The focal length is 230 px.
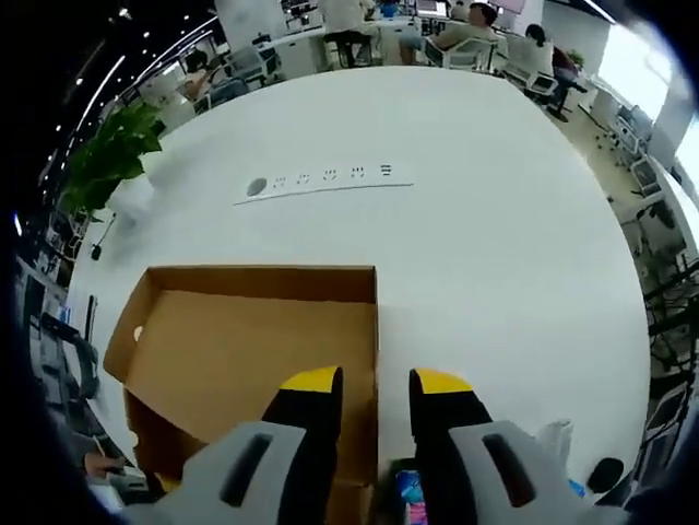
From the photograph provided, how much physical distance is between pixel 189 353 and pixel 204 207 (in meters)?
0.274

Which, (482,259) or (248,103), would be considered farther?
(248,103)

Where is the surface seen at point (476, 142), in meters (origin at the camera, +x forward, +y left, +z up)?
(0.340, -0.197, 0.225)

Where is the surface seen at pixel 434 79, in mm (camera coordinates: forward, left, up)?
(482, -191, 543)

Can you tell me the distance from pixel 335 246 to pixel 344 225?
31 mm

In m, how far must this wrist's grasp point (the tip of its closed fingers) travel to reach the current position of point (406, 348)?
0.099

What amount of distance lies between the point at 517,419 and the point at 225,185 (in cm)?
56.6

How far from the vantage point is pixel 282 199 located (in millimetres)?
316

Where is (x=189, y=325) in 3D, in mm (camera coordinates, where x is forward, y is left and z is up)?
(206, 212, -69)

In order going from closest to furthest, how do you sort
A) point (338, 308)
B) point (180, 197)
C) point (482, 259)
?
point (338, 308) → point (482, 259) → point (180, 197)

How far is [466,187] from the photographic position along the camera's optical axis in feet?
0.971

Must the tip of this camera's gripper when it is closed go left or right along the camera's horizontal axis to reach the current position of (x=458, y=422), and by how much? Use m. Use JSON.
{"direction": "right", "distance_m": 0.020}

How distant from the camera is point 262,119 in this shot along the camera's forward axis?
17.80 inches

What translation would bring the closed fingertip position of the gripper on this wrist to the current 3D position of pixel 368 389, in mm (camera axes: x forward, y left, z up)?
(43, 11, -46)

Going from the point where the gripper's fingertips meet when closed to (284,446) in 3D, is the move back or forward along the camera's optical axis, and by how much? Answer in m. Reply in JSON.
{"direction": "back", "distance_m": 0.079}

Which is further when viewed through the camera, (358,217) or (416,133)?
(416,133)

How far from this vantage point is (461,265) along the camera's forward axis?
0.817 ft

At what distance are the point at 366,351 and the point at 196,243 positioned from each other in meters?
0.328

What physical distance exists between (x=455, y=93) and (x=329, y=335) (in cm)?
61.7

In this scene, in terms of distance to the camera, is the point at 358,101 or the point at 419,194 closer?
the point at 419,194

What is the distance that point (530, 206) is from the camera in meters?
0.275

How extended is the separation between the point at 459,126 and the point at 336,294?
39.7cm

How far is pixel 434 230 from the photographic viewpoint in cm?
27.1

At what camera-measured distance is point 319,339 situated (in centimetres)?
19.6

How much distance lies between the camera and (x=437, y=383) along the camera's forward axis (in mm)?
86

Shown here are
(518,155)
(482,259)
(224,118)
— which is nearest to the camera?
(482,259)

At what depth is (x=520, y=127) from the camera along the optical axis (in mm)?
366
